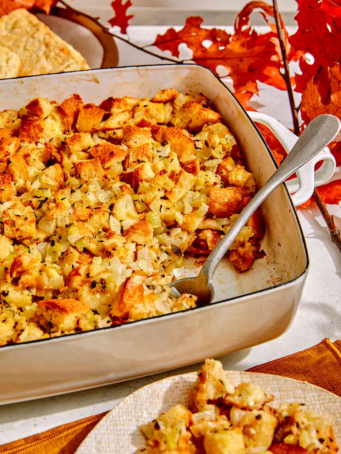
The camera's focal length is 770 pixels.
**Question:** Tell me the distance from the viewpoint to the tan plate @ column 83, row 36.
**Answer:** 0.849 meters.

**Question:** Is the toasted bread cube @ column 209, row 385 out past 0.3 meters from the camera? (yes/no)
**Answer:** Yes.

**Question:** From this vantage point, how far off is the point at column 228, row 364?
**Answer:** 0.588 meters.

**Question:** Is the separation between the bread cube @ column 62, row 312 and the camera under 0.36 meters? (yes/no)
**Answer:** No.

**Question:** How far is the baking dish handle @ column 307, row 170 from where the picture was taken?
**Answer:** 0.613 meters.

